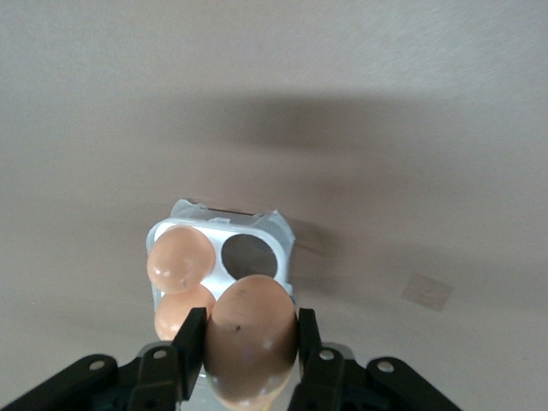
The real width of the brown egg seen at x=181, y=257 is roughly 39 mm.
In camera coordinates, the brown egg seen at x=181, y=257 has a depth of 210 mm.
